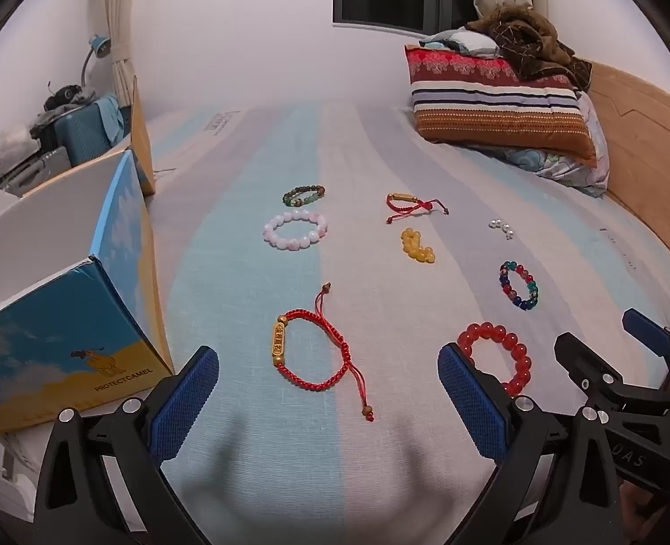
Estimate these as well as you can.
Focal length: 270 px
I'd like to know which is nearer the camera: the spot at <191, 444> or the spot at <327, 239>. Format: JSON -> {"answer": "spot at <191, 444>"}
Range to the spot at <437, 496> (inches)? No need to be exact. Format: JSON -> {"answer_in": 4}
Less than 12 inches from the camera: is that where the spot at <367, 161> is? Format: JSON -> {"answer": false}
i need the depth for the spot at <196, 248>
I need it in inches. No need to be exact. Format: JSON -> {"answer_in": 11}
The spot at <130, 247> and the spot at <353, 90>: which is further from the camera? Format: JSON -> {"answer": "spot at <353, 90>"}
